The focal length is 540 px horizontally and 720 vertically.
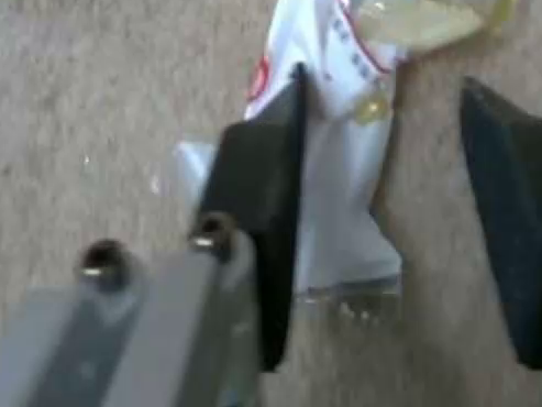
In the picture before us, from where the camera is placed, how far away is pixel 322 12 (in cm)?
13.1

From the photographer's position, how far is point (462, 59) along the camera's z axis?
0.137m

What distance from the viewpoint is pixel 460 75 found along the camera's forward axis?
135mm

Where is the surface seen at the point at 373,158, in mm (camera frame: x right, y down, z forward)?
(26, -8, 132)

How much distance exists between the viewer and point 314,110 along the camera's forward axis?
0.132m

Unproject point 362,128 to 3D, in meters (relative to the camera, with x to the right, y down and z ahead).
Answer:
(0.023, -0.014, 0.132)

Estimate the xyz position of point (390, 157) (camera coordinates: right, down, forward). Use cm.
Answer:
(3.0, -0.8, 13.2)

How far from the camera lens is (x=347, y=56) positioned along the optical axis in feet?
0.431

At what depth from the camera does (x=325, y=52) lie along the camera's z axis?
131mm

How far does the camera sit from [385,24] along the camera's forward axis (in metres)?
0.132

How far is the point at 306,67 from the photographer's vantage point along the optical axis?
13.1 cm

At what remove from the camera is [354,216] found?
0.429ft
